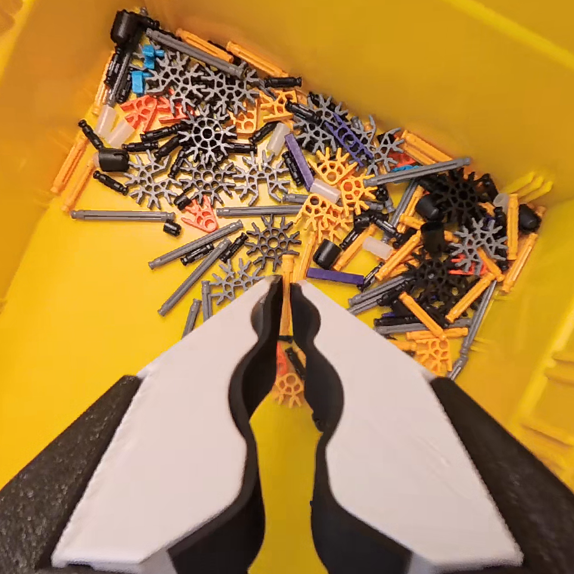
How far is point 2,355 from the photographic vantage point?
0.641ft

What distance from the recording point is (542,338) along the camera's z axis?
0.528ft

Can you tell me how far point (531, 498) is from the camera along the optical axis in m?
0.069

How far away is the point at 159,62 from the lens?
0.195 m

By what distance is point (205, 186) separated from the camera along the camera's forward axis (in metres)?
0.199

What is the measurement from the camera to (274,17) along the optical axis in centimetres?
17.1

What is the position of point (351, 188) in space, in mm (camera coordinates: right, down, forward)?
(26, -38, 197)

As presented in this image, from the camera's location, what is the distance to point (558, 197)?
187mm

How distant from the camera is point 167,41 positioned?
0.636 ft

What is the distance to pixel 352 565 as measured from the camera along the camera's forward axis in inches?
2.67

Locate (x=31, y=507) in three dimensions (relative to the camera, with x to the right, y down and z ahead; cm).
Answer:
(-3.7, 3.3, 6.8)

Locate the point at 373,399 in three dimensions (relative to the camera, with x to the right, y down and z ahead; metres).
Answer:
(0.016, 0.022, 0.089)
